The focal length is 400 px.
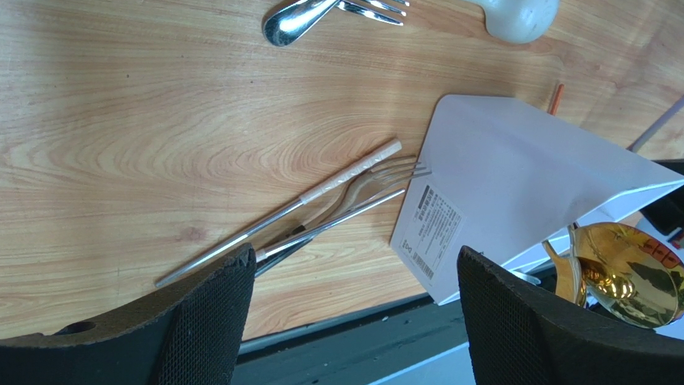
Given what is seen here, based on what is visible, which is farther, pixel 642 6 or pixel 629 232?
pixel 642 6

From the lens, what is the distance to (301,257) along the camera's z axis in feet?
1.005

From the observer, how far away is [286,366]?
0.374 m

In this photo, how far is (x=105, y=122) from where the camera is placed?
190 millimetres

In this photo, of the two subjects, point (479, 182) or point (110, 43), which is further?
point (479, 182)

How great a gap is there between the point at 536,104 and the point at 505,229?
0.529ft

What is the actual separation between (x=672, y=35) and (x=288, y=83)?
418 millimetres

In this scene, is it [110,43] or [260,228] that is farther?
[260,228]

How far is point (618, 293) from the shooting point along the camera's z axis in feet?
0.545

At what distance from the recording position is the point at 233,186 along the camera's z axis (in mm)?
243

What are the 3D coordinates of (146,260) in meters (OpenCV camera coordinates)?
(-0.116, 0.041, 0.241)

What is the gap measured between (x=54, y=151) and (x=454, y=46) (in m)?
0.234

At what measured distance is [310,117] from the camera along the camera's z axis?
0.796 feet

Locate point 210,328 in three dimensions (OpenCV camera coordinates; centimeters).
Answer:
(-3.4, 3.5, 10.4)

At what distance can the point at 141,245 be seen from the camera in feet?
0.767

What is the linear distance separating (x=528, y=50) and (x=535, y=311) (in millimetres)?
278

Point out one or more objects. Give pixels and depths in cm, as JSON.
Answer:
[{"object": "shiny gold spoon", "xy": [629, 274], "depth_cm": 16.4}]

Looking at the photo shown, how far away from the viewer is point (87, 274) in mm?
228
